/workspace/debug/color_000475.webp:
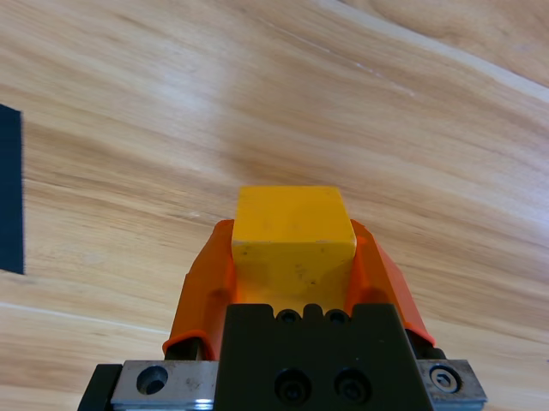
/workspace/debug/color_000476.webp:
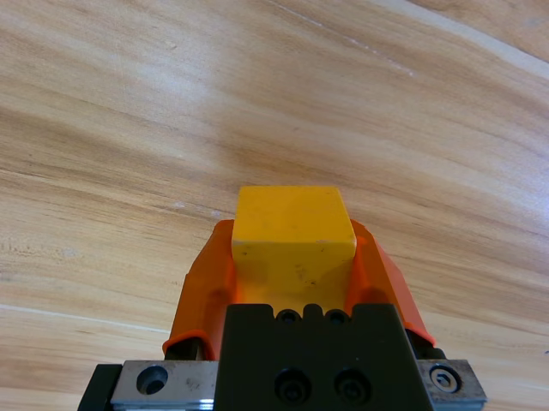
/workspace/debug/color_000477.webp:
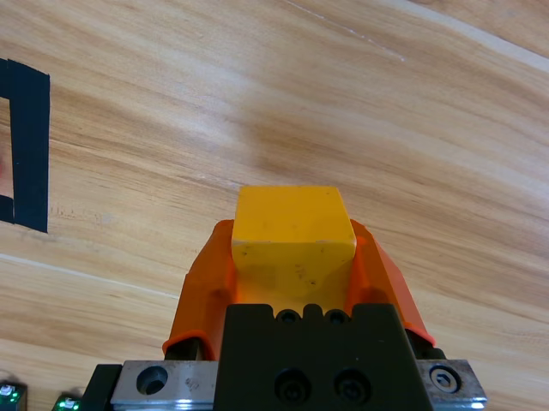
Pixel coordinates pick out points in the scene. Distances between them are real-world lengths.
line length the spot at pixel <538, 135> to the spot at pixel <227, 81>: 18 centimetres.
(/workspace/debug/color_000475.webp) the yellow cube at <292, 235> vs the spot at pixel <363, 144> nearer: The yellow cube at <292, 235>.
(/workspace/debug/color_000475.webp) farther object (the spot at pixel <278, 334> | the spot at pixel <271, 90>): The spot at pixel <271, 90>.
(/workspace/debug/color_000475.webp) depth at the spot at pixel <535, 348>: 27 centimetres.
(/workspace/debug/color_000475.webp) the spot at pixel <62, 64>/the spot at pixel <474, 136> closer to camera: The spot at pixel <62, 64>.
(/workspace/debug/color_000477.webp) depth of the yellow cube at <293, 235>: 11 centimetres.
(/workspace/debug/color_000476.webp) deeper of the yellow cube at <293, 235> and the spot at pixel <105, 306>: The spot at pixel <105, 306>.
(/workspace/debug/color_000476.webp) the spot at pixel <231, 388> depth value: 6 centimetres.
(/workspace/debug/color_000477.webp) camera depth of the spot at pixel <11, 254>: 23 centimetres.
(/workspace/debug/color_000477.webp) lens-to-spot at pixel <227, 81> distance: 17 centimetres.
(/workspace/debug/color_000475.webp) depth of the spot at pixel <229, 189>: 18 centimetres.
